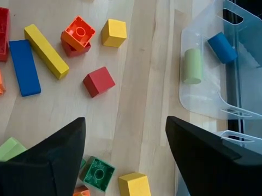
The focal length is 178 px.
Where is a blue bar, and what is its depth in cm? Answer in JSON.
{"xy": [24, 67], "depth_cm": 22.5}
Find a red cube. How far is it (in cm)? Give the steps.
Position in the image: (99, 81)
Edges: (86, 88), (110, 75)
Size in pixels = sqrt((110 - 86)^2 + (88 - 75)^2) = 27 px
Real size: about 4.0 cm
Depth = focal length * real size / size in pixels = 178 * 4.0 / 27 = 26.4 cm
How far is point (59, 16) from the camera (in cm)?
27.4
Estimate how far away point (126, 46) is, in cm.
30.8
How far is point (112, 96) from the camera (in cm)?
27.6
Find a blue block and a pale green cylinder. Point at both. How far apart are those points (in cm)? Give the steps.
Blue block: pixel (222, 47), depth: about 36.3 cm
Pale green cylinder: pixel (193, 66), depth: about 31.3 cm
Gap in the image plane: about 9.7 cm
Depth gap = 36.3 - 31.3 = 5.0 cm
Distance = sqrt(gap in the image plane^2 + depth gap^2) = sqrt(9.7^2 + 5.0^2) = 10.9 cm
